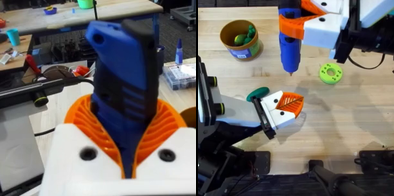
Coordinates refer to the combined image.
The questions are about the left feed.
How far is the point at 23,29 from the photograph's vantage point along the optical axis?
1661mm

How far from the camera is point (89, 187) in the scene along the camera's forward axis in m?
0.112

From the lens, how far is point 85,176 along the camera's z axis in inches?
4.90

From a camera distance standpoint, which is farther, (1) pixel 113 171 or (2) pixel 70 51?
(2) pixel 70 51

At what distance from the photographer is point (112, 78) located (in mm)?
162

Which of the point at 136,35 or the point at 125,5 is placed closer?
the point at 136,35

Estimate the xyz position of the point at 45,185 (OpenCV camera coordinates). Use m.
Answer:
(-0.026, 0.044, 0.122)

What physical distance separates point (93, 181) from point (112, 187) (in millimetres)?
14

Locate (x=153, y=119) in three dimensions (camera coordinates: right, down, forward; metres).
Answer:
(0.040, 0.015, 0.167)

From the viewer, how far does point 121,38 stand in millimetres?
145

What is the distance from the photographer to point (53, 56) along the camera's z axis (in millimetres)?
2405

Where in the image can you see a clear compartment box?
(194, 76)

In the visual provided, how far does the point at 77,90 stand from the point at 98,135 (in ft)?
2.382

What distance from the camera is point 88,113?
0.568 ft

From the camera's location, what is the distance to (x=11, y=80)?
1195 mm

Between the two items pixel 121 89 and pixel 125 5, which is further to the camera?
pixel 125 5

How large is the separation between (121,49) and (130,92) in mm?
32

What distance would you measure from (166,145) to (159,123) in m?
0.025
